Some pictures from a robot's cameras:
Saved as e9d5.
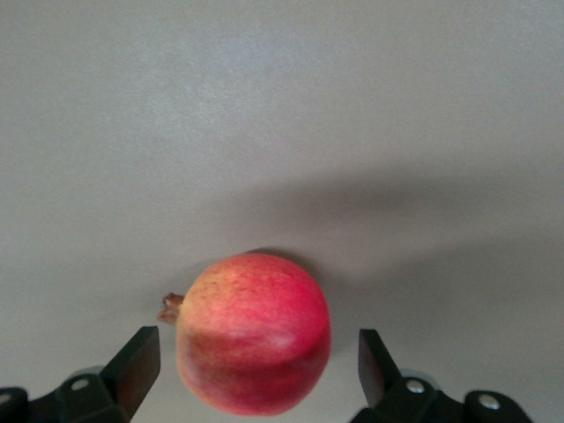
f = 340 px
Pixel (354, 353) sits 21.6 cm from the camera.
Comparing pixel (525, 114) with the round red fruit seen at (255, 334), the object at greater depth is pixel (525, 114).
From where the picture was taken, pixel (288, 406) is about 15.2 cm away.
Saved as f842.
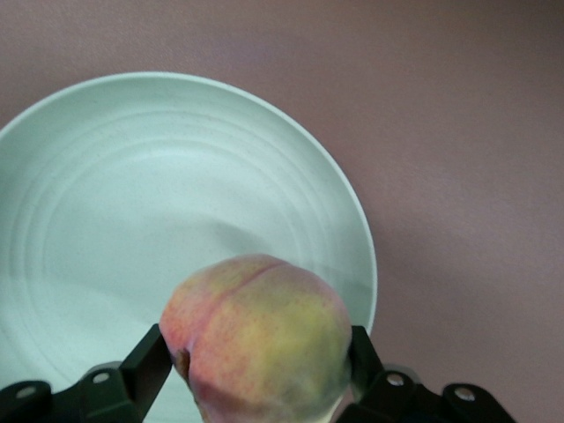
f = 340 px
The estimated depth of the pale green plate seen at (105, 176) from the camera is 19.0 cm.
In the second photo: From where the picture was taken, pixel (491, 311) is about 21.9 cm away.
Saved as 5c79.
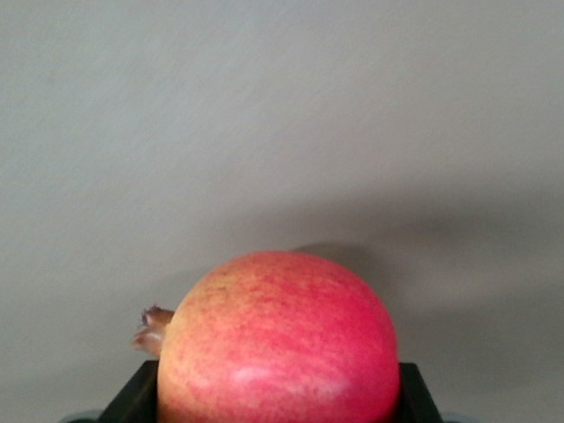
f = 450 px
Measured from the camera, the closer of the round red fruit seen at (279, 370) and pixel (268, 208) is the round red fruit seen at (279, 370).
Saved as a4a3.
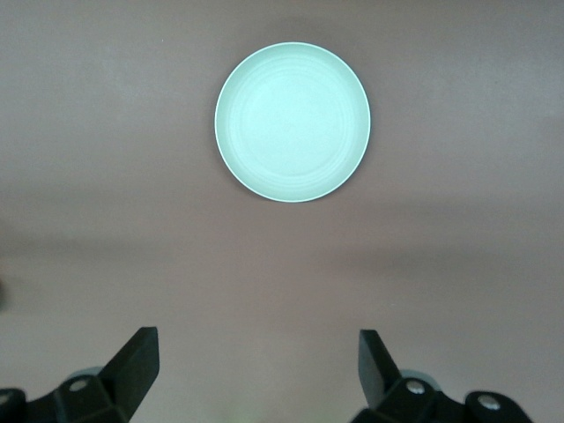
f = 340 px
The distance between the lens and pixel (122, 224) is 56.0 cm.
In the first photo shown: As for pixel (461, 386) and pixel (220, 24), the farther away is pixel (461, 386).
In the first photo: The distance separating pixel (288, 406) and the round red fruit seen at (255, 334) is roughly 3.9 cm.
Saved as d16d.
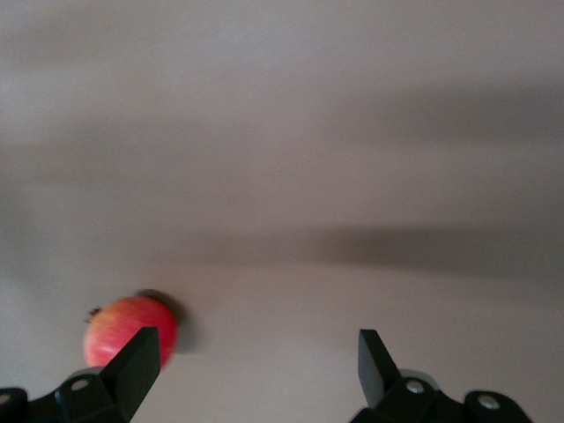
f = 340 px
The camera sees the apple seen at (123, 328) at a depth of 29.3 cm.
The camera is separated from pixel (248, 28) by 22.2 cm.
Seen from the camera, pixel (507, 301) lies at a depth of 24.3 cm.
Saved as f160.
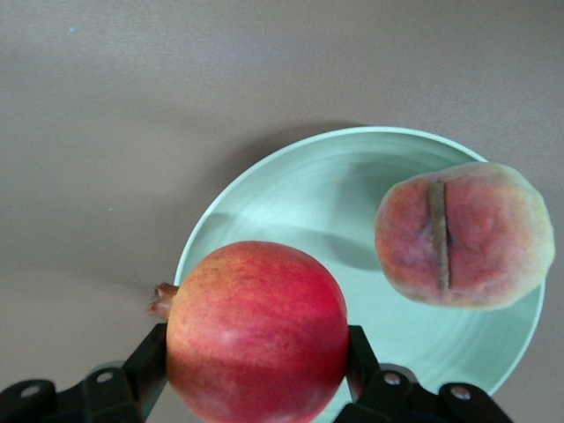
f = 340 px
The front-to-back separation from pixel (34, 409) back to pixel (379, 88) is 10.0 cm.
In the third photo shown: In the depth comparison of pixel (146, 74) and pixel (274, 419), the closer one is pixel (274, 419).
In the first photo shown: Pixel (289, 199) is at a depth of 20.0 cm.
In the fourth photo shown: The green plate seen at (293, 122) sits 51.1 cm from the camera.
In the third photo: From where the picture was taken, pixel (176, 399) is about 12.7 cm away.
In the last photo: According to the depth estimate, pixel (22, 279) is 22.0 cm from the camera.
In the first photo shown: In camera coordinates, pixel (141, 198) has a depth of 20.5 cm.
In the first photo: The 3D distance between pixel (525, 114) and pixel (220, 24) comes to 17.2 cm.
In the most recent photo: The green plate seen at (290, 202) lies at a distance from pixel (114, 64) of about 12.5 cm.
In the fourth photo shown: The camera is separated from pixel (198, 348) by 61.4 cm.
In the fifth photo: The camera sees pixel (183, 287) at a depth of 32.7 cm.
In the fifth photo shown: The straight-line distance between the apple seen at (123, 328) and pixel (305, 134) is 22.4 cm.
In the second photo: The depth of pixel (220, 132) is 18.5 cm.
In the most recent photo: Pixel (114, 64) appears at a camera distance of 18.5 cm.
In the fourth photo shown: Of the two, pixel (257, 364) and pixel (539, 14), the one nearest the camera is pixel (539, 14).
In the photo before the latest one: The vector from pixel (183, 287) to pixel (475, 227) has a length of 25.4 cm.
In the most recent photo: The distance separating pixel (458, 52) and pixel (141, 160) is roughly 19.3 cm.
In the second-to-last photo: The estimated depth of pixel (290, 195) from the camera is 25.9 cm.
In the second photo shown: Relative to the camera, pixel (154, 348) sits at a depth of 13.3 cm.
